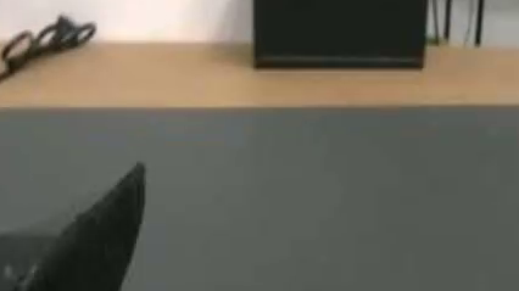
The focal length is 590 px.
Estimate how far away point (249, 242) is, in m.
0.346
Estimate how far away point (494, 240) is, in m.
0.364
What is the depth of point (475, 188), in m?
0.422
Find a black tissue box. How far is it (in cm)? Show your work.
Pixel: (339, 4)
Edge pixels: (251, 0), (428, 0)
Span in pixels = 428 - 251 = 177 px
True span ≈ 19.6 cm
Distance from the camera = focal length × true span / span in pixels = 590 × 19.6 / 177 = 65.3 cm
